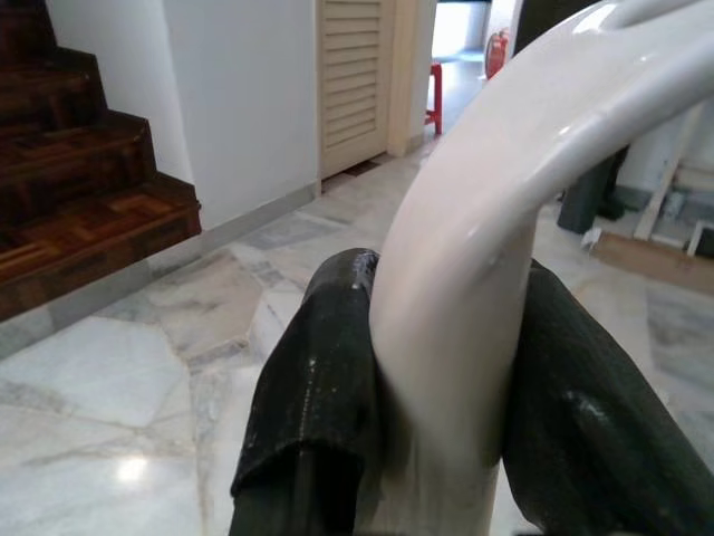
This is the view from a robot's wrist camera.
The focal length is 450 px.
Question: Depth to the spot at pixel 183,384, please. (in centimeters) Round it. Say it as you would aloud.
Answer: one hundred one centimetres

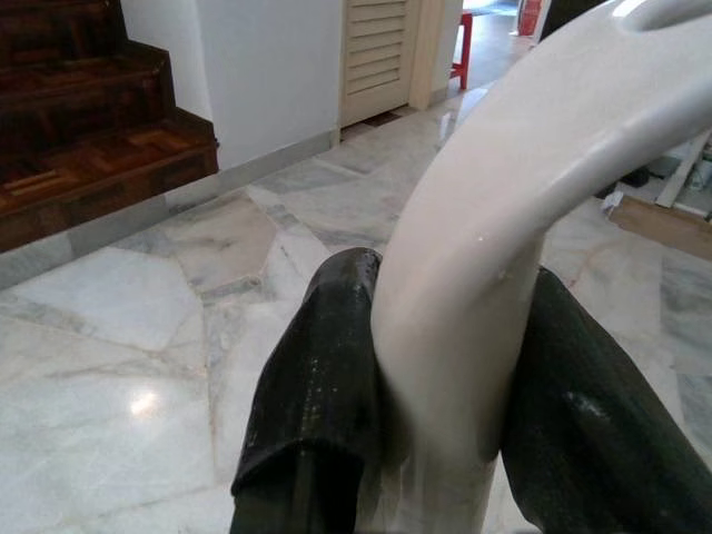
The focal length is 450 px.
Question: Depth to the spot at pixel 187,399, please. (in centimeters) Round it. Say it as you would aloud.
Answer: eighty-seven centimetres

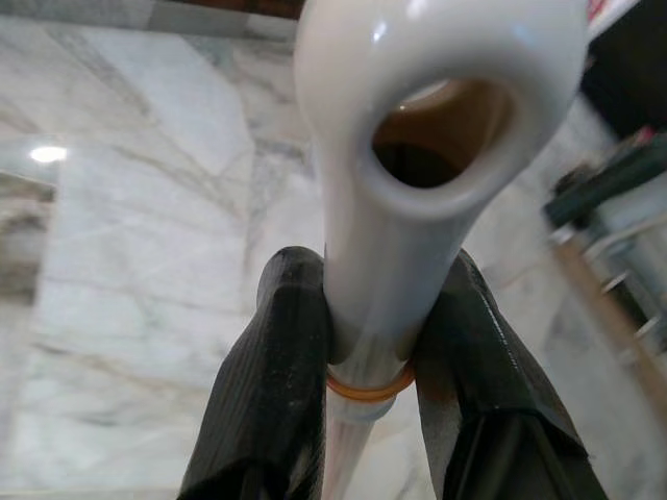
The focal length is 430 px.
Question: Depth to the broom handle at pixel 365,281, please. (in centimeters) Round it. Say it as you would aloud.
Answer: seven centimetres

